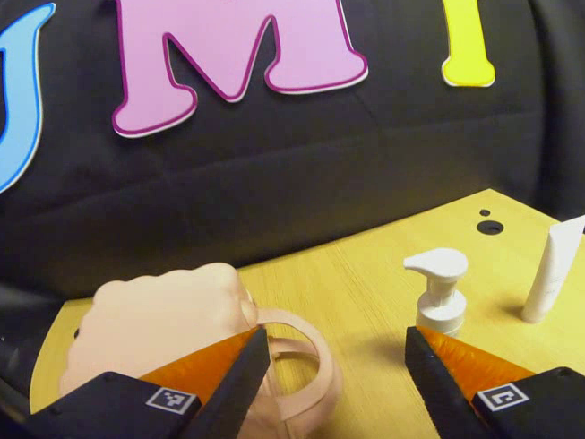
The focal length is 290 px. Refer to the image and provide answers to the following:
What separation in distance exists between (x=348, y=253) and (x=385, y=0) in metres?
0.514

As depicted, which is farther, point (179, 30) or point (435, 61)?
point (435, 61)

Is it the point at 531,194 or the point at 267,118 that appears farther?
the point at 531,194

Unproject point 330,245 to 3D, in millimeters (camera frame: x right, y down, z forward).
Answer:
(74, 60, 573)

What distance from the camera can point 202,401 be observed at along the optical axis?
0.258ft

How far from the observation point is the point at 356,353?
338mm

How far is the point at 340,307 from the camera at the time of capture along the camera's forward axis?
0.422 meters

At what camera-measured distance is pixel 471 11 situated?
331mm

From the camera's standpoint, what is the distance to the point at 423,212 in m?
0.595

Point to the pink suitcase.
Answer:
(156, 318)

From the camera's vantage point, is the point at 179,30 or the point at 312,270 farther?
the point at 312,270

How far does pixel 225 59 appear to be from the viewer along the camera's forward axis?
0.316 meters

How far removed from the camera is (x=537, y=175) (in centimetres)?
60.5

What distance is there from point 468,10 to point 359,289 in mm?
629

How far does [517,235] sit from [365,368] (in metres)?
0.409

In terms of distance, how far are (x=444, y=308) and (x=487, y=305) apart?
19.7 centimetres

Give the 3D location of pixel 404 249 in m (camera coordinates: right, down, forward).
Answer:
(0.204, 0.065, 0.506)

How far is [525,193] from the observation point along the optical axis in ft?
2.085
